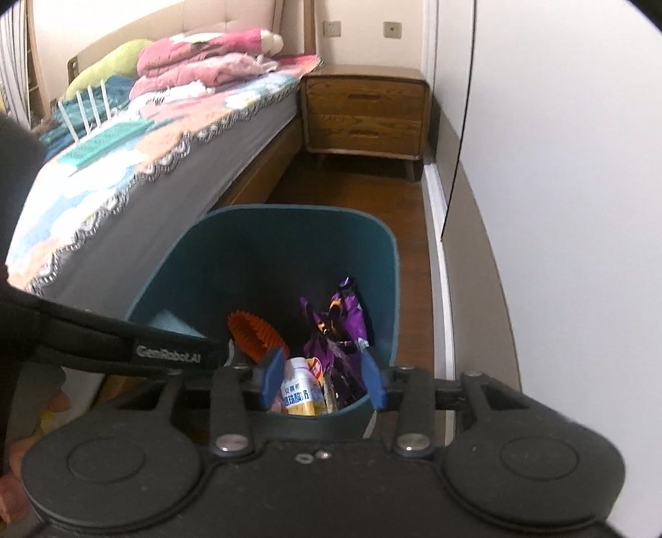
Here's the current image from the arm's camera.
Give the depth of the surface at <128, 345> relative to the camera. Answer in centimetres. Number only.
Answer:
9.1
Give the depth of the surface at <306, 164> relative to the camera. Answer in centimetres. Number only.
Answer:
131.2
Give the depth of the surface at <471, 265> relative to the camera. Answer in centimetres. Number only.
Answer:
52.1
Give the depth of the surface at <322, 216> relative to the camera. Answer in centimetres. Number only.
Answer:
32.4
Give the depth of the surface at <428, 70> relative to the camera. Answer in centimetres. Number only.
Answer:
111.1
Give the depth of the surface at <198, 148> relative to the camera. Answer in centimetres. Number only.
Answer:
52.4
